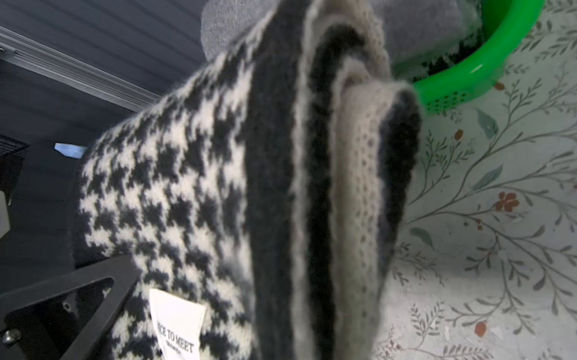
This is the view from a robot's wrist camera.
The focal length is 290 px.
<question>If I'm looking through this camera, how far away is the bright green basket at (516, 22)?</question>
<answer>160 millimetres.</answer>
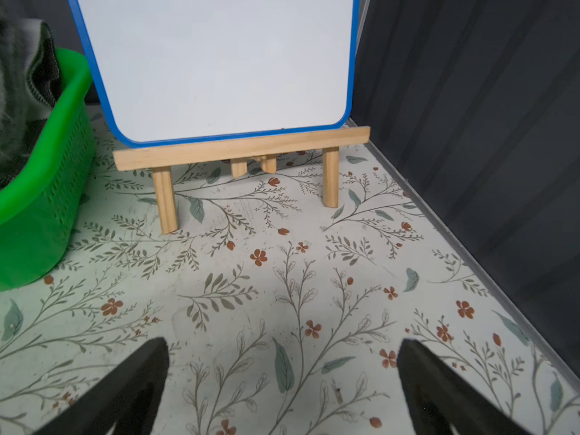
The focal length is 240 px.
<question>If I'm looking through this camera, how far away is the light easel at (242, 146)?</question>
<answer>210 millimetres.</answer>
